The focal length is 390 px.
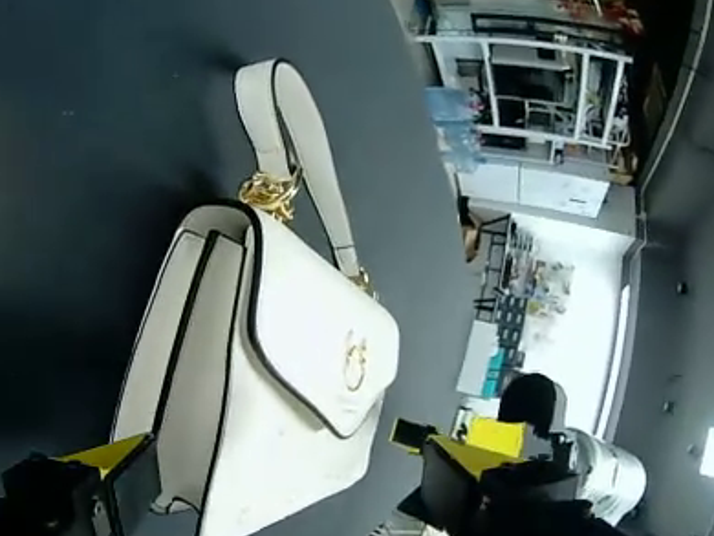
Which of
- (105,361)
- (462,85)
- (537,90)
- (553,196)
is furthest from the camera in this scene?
(553,196)

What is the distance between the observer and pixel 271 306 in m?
0.14

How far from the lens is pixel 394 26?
1.214 feet

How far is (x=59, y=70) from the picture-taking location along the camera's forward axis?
93mm

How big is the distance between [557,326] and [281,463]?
232.99 inches

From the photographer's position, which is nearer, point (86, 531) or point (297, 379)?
point (86, 531)

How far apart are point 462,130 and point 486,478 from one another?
11.523ft

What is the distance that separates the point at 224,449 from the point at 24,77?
0.492 ft

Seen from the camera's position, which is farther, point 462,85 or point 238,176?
point 462,85

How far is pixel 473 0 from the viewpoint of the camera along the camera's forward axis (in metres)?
2.65

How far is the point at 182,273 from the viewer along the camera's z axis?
0.15 meters

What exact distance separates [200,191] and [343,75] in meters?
0.17

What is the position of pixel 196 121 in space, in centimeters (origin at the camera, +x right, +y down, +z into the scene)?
(-7.0, -6.9, 15.9)

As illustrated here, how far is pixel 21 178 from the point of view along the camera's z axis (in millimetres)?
88

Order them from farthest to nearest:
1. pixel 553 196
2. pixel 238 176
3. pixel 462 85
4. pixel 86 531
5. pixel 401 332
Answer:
pixel 553 196 → pixel 462 85 → pixel 401 332 → pixel 238 176 → pixel 86 531

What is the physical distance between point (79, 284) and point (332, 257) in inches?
7.78

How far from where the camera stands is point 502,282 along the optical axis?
5257 mm

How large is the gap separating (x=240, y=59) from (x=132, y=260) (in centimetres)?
11.9

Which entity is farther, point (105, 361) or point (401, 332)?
point (401, 332)

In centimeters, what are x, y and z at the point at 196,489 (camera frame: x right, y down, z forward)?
(-5.7, 8.1, 11.7)

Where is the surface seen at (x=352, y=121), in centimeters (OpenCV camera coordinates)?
(0.0, -11.9, 30.1)

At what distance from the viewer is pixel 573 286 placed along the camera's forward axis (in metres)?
5.27

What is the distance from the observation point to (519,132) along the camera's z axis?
371.7cm
